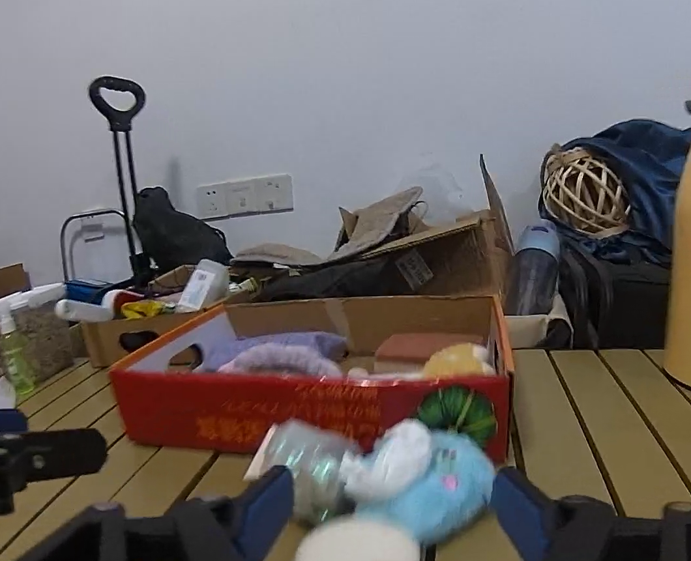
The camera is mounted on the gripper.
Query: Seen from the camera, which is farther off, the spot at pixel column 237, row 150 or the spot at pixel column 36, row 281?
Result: The spot at pixel column 36, row 281, I'd say.
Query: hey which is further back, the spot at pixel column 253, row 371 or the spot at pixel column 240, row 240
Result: the spot at pixel column 240, row 240
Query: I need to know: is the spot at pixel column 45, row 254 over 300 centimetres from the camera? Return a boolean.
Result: false
